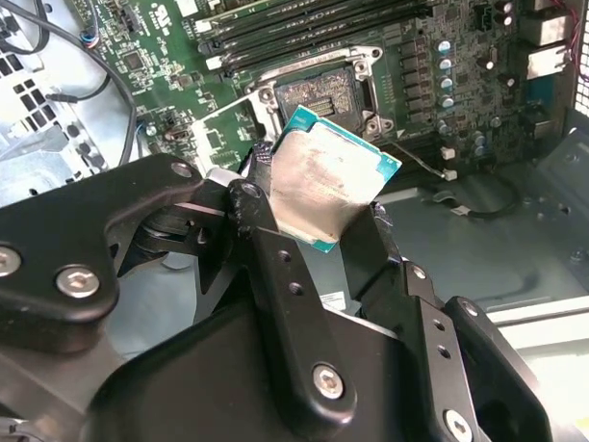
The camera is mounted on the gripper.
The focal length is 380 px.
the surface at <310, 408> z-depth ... 2.2in
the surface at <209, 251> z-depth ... 4.3in
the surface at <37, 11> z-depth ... 9.5in
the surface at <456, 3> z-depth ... 9.8in
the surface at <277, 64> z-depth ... 10.7in
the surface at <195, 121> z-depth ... 11.7in
